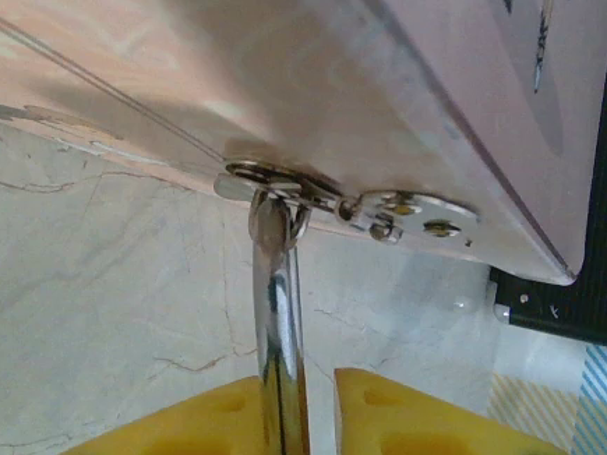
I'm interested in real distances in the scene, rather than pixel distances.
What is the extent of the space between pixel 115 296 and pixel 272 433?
6.7 cm

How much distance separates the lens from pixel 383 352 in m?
0.278

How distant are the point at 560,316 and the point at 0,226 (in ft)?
1.382

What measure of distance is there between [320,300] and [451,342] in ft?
0.690

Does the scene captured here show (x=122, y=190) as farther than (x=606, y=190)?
No

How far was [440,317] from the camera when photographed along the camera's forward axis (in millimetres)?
358

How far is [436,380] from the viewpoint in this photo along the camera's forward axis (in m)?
0.368

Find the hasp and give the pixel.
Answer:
(343,197)

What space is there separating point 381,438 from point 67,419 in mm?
81

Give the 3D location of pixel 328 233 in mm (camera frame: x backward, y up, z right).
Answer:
(-211, -2, 10)

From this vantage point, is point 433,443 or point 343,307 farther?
point 343,307

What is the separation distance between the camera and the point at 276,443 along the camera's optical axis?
72mm

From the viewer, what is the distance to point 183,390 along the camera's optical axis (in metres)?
0.152

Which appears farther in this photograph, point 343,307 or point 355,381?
point 343,307

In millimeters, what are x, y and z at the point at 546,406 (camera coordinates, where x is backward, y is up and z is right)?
(-574, -184, 250)

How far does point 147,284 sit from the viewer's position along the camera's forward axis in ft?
0.439

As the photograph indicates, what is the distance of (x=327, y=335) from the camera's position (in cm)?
22.2

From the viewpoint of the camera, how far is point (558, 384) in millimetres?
574
